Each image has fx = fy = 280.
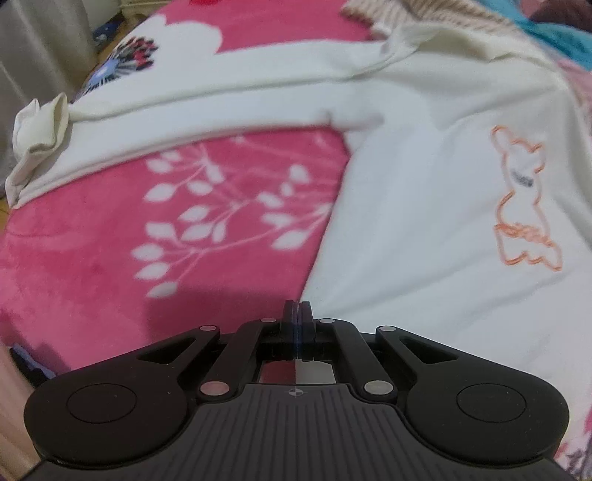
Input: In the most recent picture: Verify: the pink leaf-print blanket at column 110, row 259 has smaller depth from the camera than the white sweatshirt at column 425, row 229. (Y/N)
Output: Y.
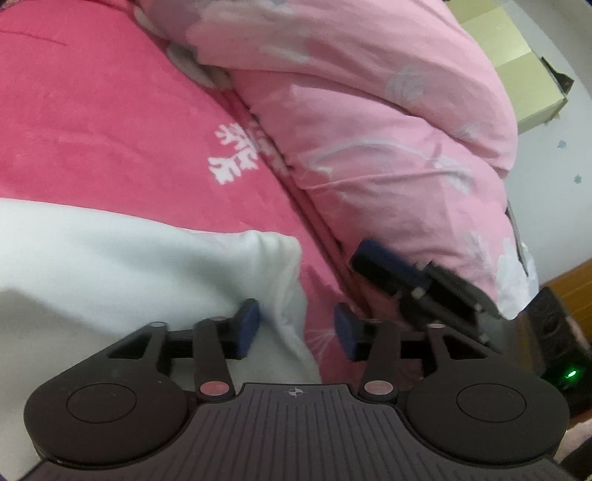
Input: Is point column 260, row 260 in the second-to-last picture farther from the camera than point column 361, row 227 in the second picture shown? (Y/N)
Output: N.
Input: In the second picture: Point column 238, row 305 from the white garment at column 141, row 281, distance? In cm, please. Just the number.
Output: 5.4
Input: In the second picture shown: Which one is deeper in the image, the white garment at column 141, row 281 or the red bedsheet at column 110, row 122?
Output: red bedsheet
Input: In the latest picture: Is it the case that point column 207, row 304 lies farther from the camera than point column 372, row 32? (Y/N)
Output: N.
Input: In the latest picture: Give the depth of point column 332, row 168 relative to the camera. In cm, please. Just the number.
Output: 23.2
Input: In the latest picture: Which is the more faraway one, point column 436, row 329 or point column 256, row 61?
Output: point column 256, row 61
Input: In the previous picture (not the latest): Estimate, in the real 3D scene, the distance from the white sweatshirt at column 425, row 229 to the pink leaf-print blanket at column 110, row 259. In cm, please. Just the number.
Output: 23.2
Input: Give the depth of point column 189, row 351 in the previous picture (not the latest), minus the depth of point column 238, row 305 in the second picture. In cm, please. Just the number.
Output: -6.1
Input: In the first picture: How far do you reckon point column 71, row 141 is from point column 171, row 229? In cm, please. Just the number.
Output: 14.0
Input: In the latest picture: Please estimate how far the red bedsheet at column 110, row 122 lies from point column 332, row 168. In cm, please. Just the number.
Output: 18.1
